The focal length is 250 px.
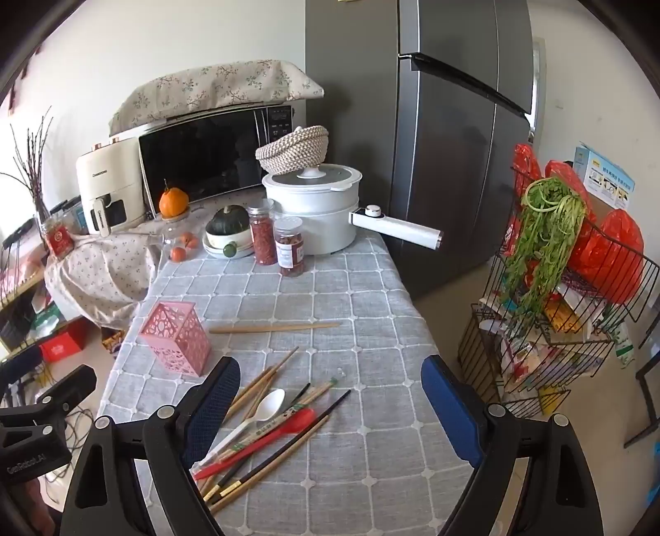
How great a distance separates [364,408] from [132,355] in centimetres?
42.9

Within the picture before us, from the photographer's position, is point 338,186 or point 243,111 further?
point 243,111

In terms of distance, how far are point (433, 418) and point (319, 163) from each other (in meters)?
0.543

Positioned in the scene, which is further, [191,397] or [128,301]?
[128,301]

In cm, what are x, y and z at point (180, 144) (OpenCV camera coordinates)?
(-40.0, -38.7, 50.3)

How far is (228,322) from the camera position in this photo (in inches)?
17.38

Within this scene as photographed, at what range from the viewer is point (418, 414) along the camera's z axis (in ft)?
0.987

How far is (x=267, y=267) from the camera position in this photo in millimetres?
572

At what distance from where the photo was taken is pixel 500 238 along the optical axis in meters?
1.089

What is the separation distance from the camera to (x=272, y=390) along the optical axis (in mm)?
340

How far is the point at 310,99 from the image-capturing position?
0.797 meters

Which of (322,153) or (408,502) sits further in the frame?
(322,153)

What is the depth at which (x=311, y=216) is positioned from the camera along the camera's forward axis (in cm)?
51.8

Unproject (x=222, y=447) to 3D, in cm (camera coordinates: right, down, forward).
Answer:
(-13.9, 20.2, 25.8)

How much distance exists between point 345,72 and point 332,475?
962mm

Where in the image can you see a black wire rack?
[578, 313]

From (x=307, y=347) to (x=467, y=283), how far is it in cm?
88.4

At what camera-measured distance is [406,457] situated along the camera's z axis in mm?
254
